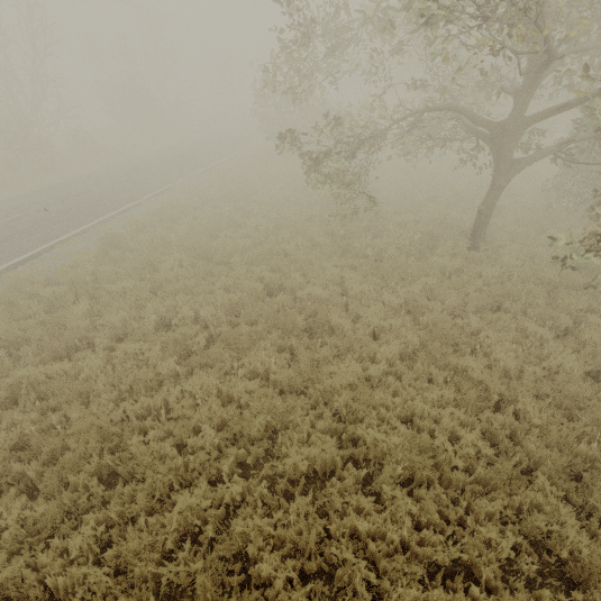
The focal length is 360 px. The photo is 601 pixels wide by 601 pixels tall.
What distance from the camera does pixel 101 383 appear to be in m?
6.85

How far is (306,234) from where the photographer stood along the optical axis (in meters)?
13.4

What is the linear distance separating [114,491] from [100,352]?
10.0ft

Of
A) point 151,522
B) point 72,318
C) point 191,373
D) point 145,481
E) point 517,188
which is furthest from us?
point 517,188

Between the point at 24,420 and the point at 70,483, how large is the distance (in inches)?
74.1

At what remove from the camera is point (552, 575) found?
4.35 m

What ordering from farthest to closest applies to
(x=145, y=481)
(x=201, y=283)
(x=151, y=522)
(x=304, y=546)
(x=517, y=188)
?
(x=517, y=188)
(x=201, y=283)
(x=145, y=481)
(x=151, y=522)
(x=304, y=546)

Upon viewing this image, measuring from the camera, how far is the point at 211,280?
1060cm

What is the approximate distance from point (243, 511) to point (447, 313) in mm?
6620

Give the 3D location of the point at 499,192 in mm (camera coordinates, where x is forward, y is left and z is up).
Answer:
(10476, -5780, 3136)

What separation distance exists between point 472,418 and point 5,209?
2004 cm

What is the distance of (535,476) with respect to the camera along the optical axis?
5.32m

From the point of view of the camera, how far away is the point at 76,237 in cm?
1367

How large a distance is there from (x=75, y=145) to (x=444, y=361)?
3137cm

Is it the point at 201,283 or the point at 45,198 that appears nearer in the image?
the point at 201,283

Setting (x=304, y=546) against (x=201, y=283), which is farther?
(x=201, y=283)

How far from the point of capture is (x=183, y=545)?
14.1 feet

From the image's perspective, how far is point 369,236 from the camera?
12.1 m

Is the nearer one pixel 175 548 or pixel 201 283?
pixel 175 548

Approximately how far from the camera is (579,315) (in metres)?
8.24

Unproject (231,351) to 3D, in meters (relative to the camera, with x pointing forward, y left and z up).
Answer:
(7.44, 1.42, -1.04)

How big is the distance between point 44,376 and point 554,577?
854 centimetres

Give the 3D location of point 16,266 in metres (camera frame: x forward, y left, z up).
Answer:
(11.57, 9.13, 1.09)
